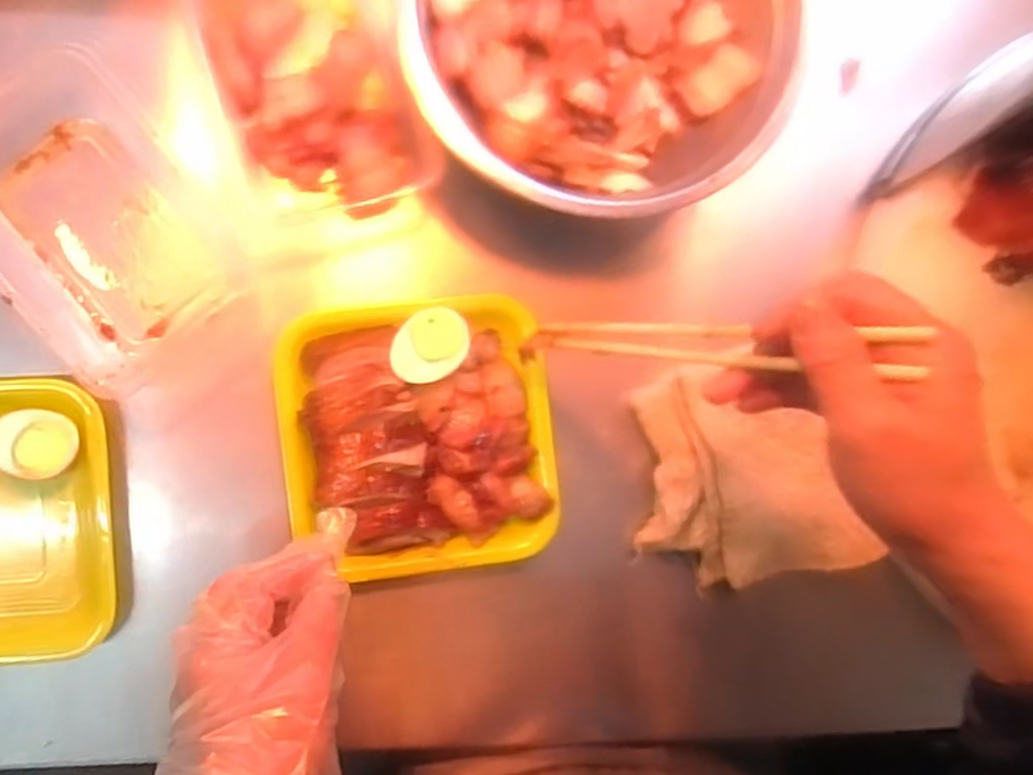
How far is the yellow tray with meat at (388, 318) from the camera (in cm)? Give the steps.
Endpoints: (415, 302), (415, 577)
Physical size ≈ 15.7 cm
Size in pixels = 577 - 302 = 275 px
Focal length ≈ 790 px
Depth = focal length · physical size / size in pixels = 790 · 15.7 / 275 = 45.1 cm
